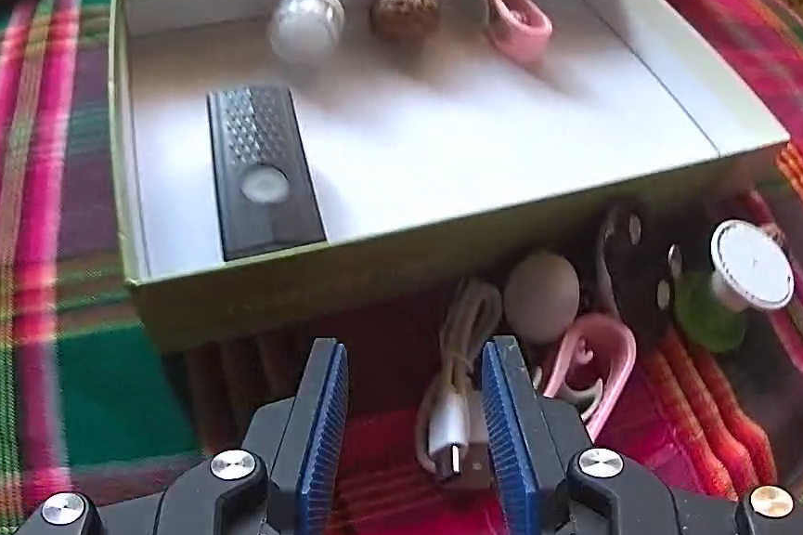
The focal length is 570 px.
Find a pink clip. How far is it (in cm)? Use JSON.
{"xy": [518, 29], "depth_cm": 23.5}
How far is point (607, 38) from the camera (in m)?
0.276
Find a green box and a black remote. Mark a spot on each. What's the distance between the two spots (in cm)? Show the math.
Green box: at (451, 159), depth ≈ 20.2 cm
Black remote: at (265, 196), depth ≈ 14.7 cm
Gap in the image plane ≈ 5.4 cm
Depth gap = 20.2 - 14.7 = 5.5 cm
Straight-line distance = √(gap in the image plane² + depth gap²) = √(5.4² + 5.5²) = 7.7 cm
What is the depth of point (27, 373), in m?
0.126
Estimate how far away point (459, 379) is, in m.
0.142
